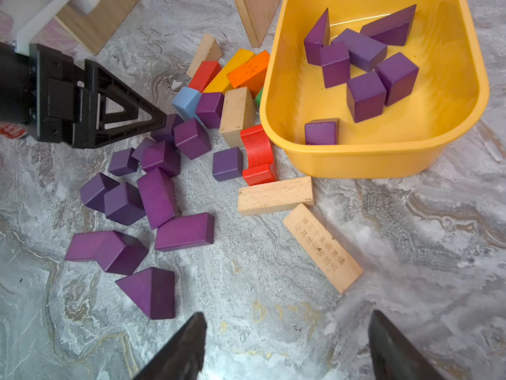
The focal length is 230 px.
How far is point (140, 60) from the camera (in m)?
0.416
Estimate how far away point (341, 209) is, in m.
0.210
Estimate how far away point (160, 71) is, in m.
0.383
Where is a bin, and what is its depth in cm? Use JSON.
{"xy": [361, 162], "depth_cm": 17.3}
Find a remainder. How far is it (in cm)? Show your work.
Pixel: (157, 198)
Opposite edges: (151, 170), (166, 222)
Size in the image = √((166 − 151)² + (222 − 170)²) = 54 px
Actual size ≈ 6.3 cm
Depth = focal length × actual size / size in the image = 230 × 6.3 / 54 = 26.8 cm
